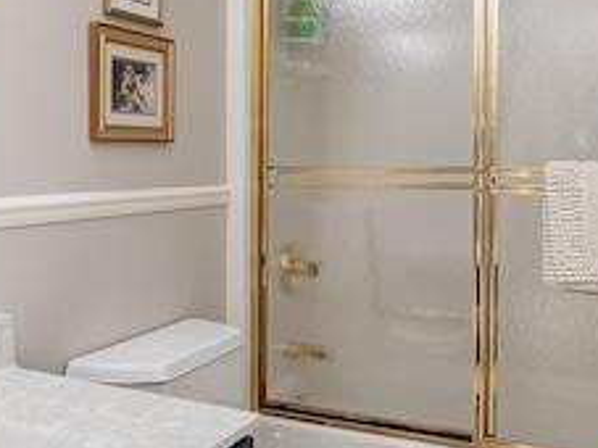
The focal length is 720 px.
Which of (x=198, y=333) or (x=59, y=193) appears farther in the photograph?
(x=198, y=333)

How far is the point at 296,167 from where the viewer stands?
223cm

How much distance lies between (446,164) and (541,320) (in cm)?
48

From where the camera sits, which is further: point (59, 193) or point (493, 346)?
point (493, 346)

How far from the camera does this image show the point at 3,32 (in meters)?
1.37

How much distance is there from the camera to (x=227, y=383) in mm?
1818

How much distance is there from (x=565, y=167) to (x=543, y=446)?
733 millimetres

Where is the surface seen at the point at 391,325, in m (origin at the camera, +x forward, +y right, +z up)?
(2.18, 0.26, -0.29)

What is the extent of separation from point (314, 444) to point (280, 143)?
89 cm

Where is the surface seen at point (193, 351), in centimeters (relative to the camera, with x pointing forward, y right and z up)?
(169, -25, -29)

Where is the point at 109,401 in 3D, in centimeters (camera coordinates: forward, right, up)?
(119, -31, -28)

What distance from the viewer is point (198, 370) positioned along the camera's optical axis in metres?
1.70

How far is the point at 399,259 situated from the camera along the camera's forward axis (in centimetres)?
215

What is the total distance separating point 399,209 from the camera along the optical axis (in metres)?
2.14

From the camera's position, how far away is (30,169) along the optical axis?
4.79ft

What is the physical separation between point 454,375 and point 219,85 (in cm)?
108

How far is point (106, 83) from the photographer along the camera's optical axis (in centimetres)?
163

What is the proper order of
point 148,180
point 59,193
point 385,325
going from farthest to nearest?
point 385,325, point 148,180, point 59,193

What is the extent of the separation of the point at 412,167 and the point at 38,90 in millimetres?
1086

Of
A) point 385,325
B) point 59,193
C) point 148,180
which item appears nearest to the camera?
point 59,193

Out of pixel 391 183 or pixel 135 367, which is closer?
pixel 135 367

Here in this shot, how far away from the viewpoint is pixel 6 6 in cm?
137

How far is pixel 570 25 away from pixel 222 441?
56.3 inches
